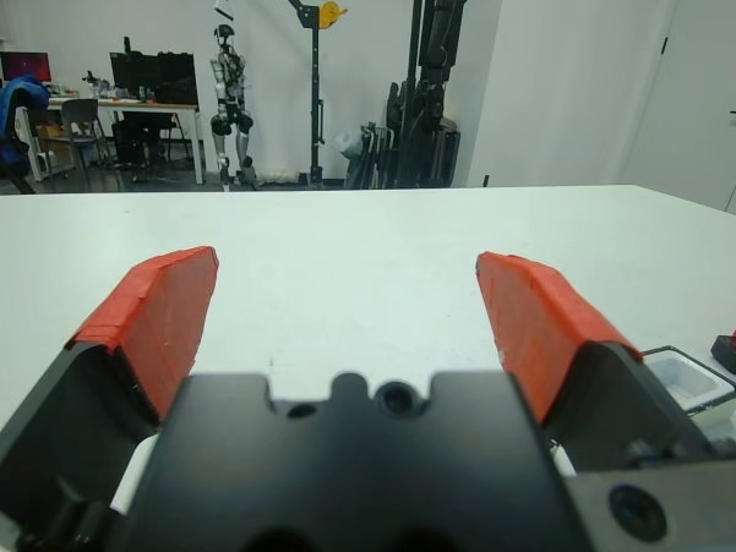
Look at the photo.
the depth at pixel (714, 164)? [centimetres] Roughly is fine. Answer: 220
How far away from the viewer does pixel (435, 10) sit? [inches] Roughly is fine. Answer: 59
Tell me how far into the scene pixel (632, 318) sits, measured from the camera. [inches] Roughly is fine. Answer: 13
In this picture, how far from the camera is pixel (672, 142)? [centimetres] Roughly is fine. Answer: 240
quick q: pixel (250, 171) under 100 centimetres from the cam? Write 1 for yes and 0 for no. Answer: 0
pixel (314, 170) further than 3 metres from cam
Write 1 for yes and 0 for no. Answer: 0
